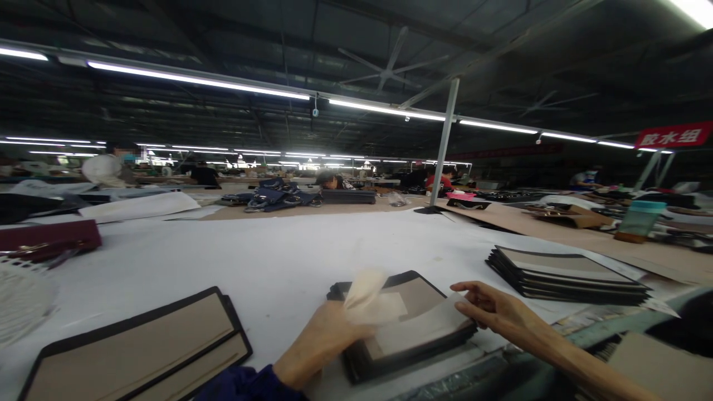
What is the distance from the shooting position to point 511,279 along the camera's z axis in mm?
409

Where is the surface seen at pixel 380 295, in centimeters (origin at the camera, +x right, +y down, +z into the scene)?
(3.9, 17.7, 25.2)

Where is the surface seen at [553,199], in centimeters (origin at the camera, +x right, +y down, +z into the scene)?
(180.0, -4.7, 156.3)

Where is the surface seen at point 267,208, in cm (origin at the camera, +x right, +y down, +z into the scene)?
(-55.3, 4.8, 111.4)

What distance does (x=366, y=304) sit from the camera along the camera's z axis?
0.246 meters

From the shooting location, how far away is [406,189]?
2402mm

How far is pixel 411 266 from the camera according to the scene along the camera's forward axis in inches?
19.35

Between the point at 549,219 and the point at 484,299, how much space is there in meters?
1.090

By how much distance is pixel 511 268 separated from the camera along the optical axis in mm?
422

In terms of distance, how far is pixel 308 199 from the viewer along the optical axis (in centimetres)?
132.7

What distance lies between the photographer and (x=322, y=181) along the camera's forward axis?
1822 millimetres

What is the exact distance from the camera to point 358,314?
239mm

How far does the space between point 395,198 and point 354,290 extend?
1.291 metres

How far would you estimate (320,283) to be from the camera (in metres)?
0.403

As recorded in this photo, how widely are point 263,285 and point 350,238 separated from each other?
1.207ft

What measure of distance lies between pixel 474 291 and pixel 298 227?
0.694m
